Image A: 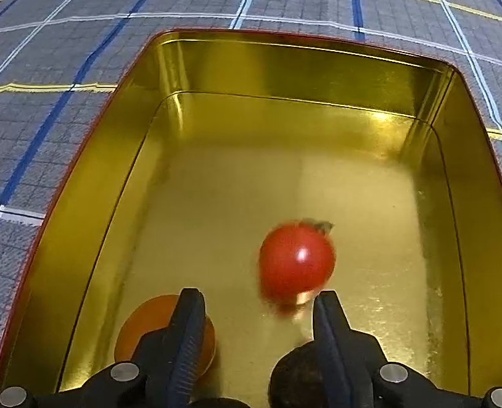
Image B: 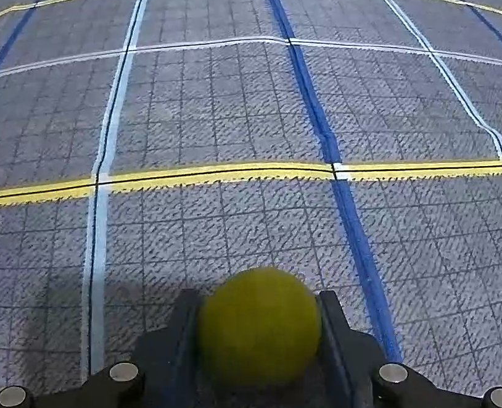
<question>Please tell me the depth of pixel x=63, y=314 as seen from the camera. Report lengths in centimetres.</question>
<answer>12.4 centimetres.</answer>
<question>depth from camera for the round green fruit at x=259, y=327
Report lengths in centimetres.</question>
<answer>9.5 centimetres.</answer>
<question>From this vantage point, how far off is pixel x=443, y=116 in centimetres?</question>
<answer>19.3 centimetres.</answer>
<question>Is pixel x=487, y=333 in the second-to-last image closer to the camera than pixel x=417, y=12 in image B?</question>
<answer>Yes.</answer>
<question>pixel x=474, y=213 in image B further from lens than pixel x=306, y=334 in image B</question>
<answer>Yes.</answer>
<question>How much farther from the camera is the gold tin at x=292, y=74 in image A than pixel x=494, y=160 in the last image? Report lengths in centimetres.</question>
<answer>3.7 centimetres.</answer>
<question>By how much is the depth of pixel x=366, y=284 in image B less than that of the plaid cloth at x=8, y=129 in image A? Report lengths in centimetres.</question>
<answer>9.0 centimetres.</answer>
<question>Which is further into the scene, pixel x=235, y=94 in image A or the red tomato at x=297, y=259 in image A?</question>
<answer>Pixel x=235, y=94 in image A.</answer>
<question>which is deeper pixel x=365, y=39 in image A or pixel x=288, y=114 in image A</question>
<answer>Pixel x=365, y=39 in image A.</answer>
